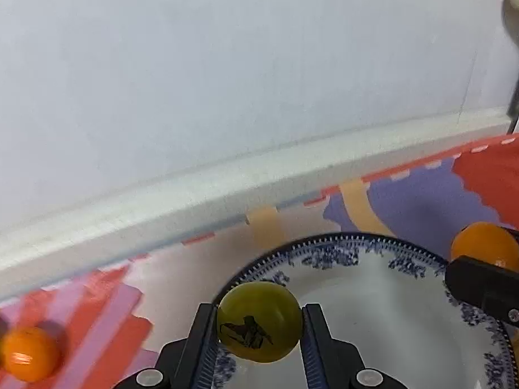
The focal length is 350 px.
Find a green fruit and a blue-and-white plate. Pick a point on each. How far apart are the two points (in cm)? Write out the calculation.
Green fruit: pixel (259, 322), depth ≈ 10.6 cm
Blue-and-white plate: pixel (481, 350), depth ≈ 19.1 cm
Difference across the image ≈ 16.2 cm
Depth difference = 19.1 - 10.6 = 8.5 cm
Distance = √(difference across the image² + depth difference²) = √(16.2² + 8.5²) = 18.3 cm
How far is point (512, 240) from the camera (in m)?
0.115
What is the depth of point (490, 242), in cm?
11.4
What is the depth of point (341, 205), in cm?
29.1
